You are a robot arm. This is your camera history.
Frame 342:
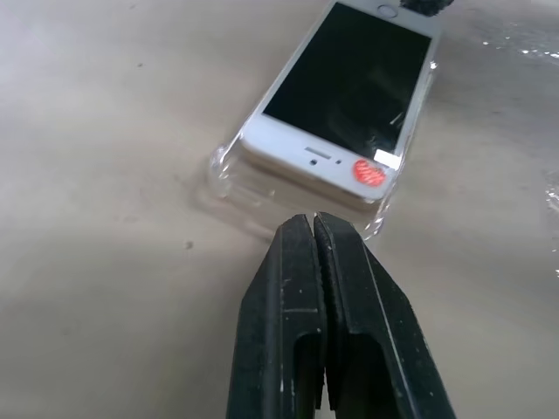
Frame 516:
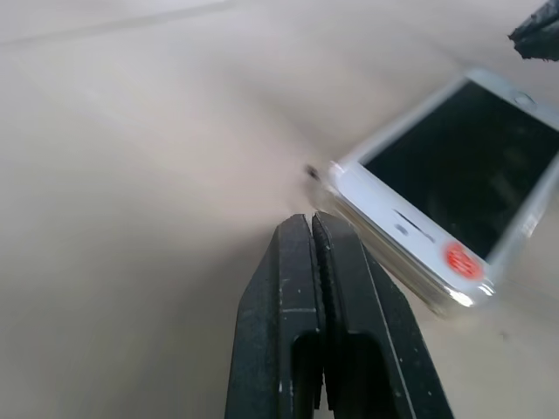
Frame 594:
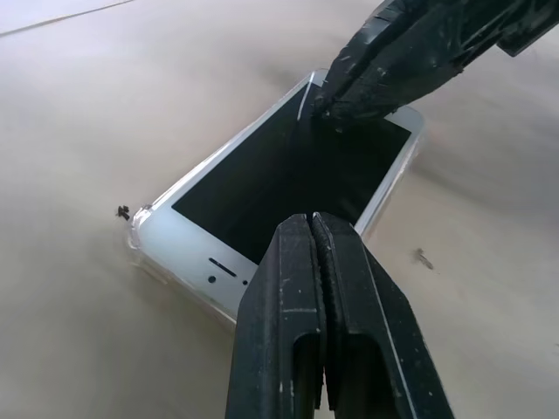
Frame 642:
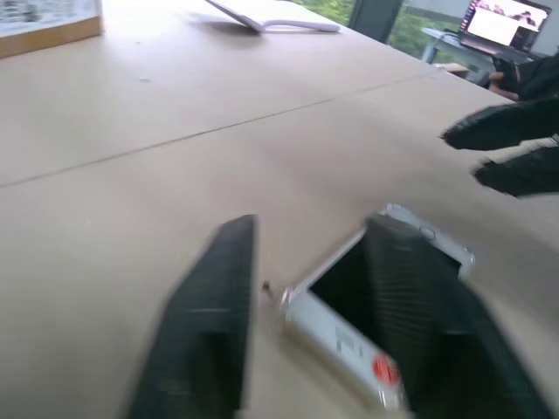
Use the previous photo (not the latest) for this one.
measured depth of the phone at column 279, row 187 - 12 cm
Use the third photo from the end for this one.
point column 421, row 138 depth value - 13 cm
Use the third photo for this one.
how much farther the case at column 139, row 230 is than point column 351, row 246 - 2 cm
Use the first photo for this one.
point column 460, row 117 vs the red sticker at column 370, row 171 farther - point column 460, row 117
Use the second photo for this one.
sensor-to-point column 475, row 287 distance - 10 cm
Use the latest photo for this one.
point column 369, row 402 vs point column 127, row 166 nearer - point column 369, row 402
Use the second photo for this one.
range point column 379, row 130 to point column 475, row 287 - 7 cm
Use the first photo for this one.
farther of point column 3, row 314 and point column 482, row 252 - point column 482, row 252
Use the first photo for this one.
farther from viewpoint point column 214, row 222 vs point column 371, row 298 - point column 214, row 222
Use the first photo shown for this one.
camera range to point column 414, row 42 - 16 cm
